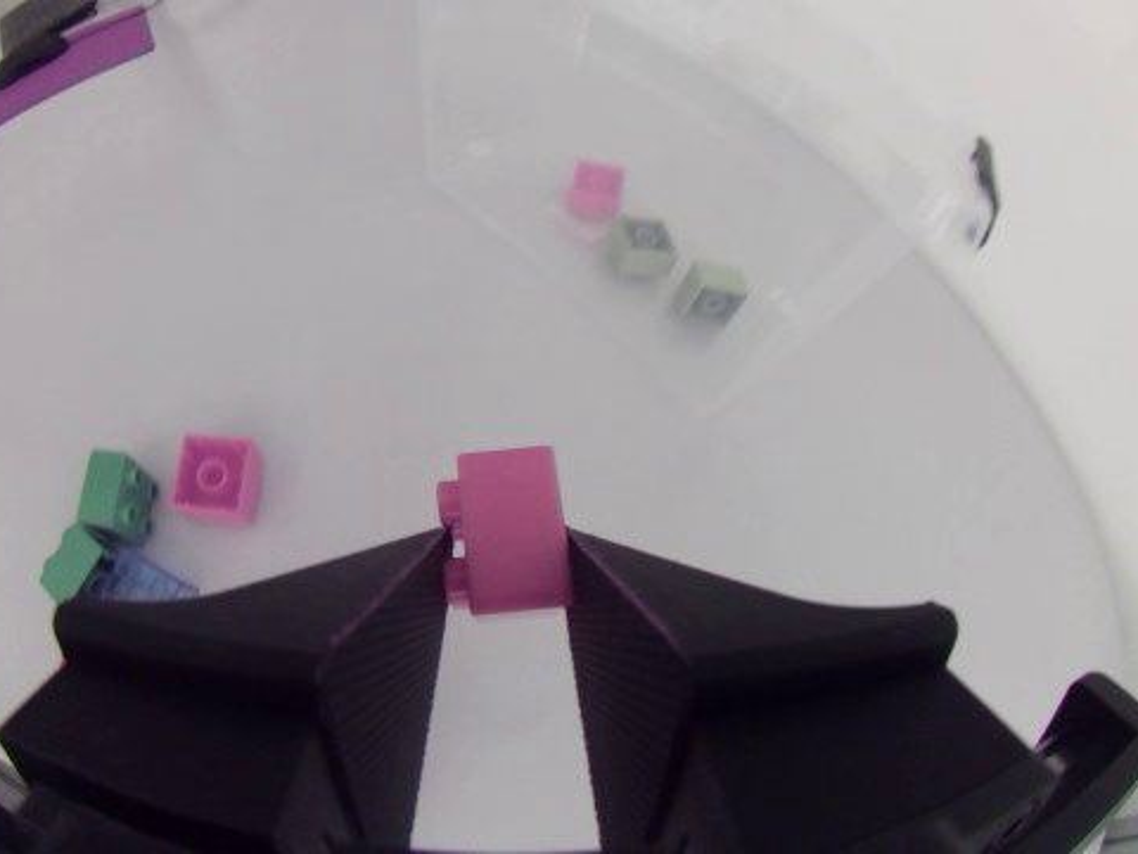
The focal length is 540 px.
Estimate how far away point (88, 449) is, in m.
0.198
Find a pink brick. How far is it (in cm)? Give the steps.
Position in the image: (515, 508)
Edge pixels: (496, 451), (510, 610)
Size in pixels = sqrt((510 - 496)^2 + (610 - 451)^2) = 160 px
Real size ≈ 3.2 cm
Distance = focal length * real size / size in pixels = 540 * 3.2 / 160 = 10.8 cm
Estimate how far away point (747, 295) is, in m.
0.196
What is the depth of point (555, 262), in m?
0.287
